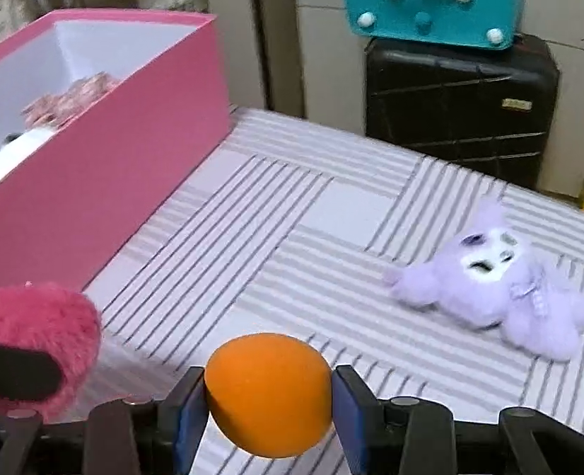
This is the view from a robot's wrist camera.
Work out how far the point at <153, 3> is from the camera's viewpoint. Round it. 122 centimeters
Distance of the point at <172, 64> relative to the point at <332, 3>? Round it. 82 centimeters
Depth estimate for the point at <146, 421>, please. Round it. 10 centimeters
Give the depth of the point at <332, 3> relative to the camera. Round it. 106 centimeters
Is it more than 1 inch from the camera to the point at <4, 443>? yes
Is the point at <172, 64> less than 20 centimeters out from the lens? no
